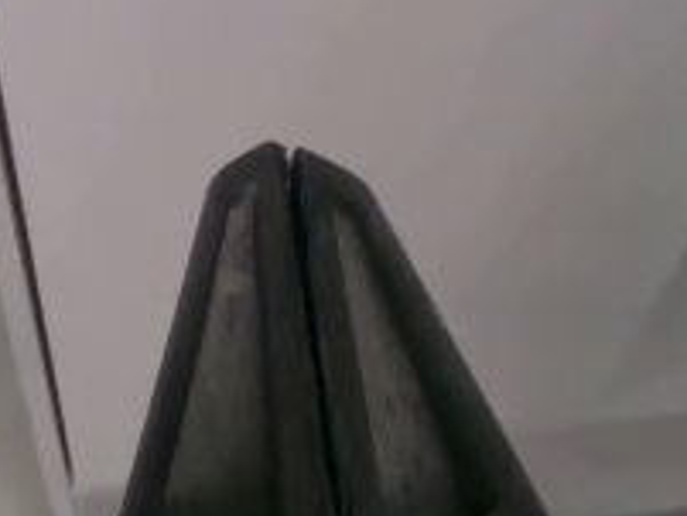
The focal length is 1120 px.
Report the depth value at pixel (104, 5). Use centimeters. 21.5 cm
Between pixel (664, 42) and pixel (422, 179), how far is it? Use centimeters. 6.5 cm
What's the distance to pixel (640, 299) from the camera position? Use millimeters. 359 mm
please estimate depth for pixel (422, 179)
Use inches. 11.3 in
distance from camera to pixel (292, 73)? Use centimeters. 24.4 cm
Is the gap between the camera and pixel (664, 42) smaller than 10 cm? Nope
